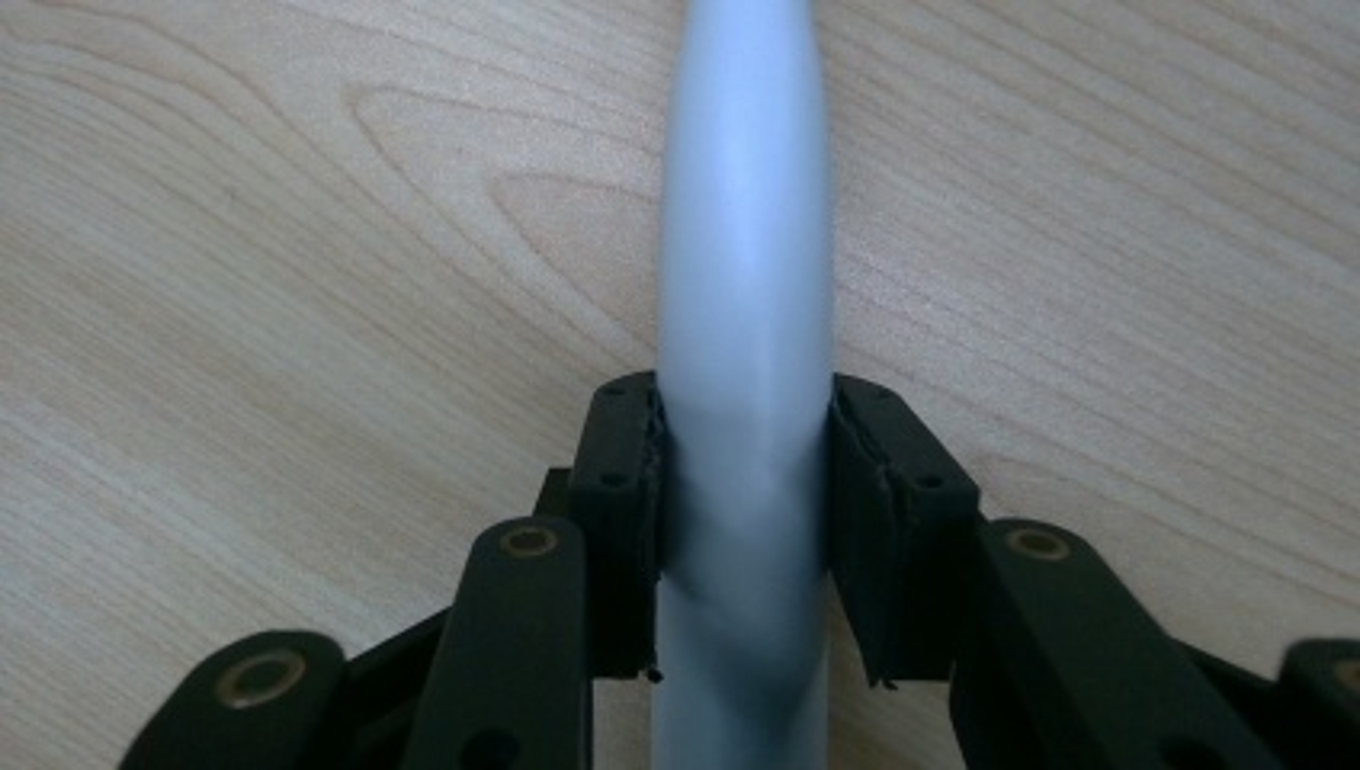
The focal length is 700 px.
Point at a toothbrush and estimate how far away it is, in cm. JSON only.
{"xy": [742, 367], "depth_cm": 8.0}
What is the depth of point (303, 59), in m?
0.12
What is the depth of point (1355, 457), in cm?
10.7
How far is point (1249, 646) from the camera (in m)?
0.11
